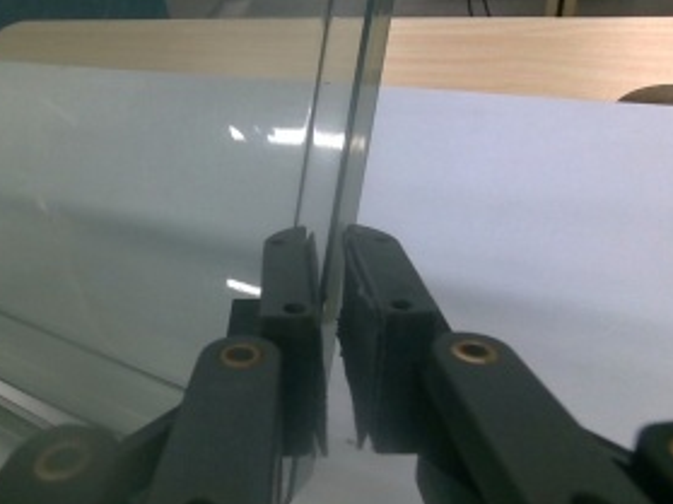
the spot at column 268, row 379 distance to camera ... 2.5 inches.
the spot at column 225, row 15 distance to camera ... 5.3 inches.
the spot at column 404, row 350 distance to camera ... 3.0 inches.
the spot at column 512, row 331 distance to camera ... 6.7 inches.
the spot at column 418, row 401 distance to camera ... 3.1 inches.
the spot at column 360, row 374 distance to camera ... 3.2 inches.
